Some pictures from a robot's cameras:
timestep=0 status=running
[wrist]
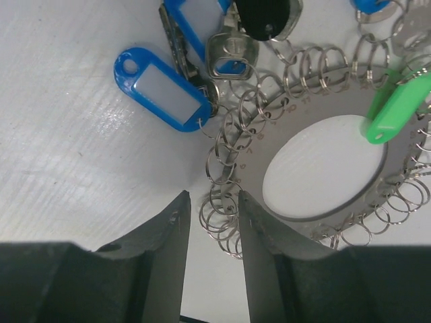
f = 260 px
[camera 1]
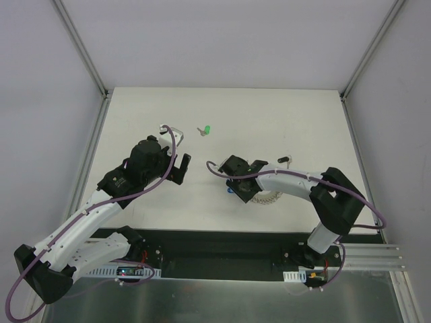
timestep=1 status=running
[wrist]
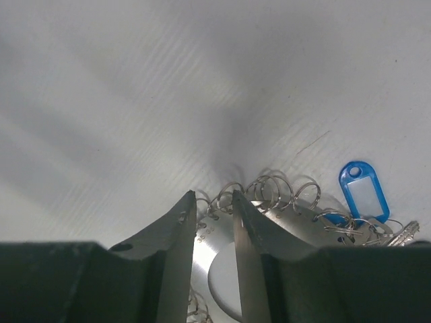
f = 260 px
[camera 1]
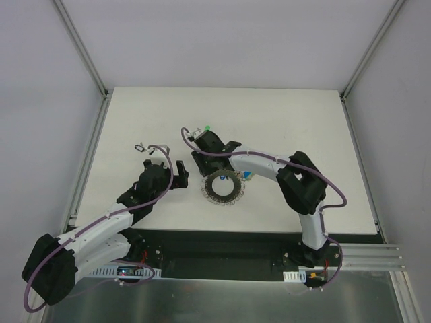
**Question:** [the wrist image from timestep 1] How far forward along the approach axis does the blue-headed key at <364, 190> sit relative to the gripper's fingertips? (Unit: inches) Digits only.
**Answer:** 0.6

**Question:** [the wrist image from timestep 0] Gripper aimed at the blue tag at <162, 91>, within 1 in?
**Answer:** No

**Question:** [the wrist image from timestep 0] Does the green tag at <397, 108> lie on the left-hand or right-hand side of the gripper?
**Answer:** right

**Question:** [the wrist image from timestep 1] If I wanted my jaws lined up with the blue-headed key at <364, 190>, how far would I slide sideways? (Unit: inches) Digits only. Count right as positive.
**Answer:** 3.9

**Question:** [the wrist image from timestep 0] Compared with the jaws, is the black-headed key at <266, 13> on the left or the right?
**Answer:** right

